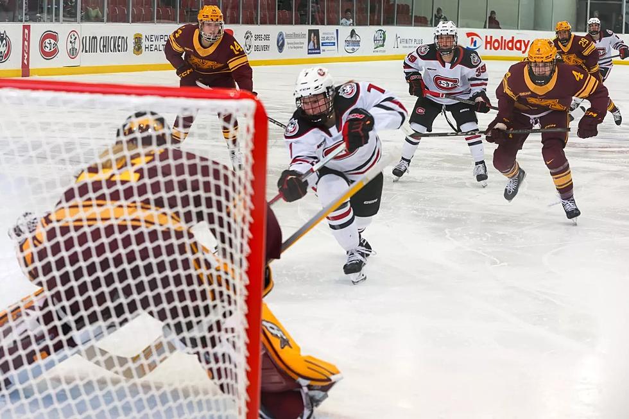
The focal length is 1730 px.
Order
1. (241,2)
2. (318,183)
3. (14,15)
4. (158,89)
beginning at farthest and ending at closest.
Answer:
(241,2) → (14,15) → (318,183) → (158,89)

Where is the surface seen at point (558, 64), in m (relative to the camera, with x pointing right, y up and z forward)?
(1.27, 0.75, 8.96)

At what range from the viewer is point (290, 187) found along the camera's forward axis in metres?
6.02

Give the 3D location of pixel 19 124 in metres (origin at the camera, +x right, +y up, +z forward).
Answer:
(-0.73, 0.21, 4.27)

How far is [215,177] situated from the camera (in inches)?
156

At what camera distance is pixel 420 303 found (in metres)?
6.42

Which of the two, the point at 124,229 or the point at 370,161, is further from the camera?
the point at 370,161

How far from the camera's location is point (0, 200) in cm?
785

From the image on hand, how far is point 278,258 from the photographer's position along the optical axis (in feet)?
13.9

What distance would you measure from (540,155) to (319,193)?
22.3 feet

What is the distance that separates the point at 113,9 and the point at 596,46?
6.44 meters

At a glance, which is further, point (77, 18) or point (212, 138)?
point (77, 18)

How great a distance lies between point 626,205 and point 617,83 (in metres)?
16.0

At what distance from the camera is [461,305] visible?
642 cm

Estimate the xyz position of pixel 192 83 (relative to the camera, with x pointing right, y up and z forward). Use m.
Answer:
(-0.86, 0.88, 12.10)

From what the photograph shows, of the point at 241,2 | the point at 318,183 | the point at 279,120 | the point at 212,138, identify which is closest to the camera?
the point at 318,183

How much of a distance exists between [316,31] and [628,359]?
25.5 m

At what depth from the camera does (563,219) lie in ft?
30.8

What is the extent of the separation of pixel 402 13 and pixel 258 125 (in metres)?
32.2

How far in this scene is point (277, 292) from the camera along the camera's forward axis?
21.6 ft

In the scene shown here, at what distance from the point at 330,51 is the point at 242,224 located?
27562 mm

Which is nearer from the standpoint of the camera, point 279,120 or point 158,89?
point 158,89

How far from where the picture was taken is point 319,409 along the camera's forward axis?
4.49 meters
